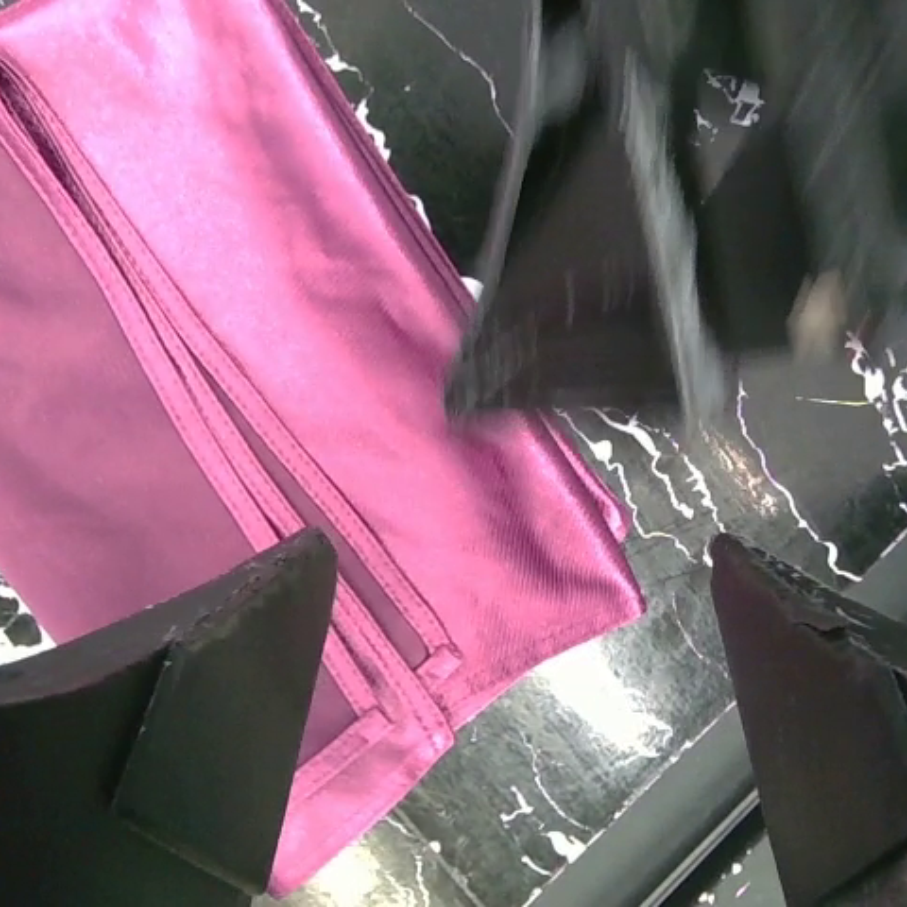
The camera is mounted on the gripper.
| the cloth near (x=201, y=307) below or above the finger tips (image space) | Above. |
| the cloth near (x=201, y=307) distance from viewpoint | 23.0cm. |
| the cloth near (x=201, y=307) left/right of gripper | Left. |
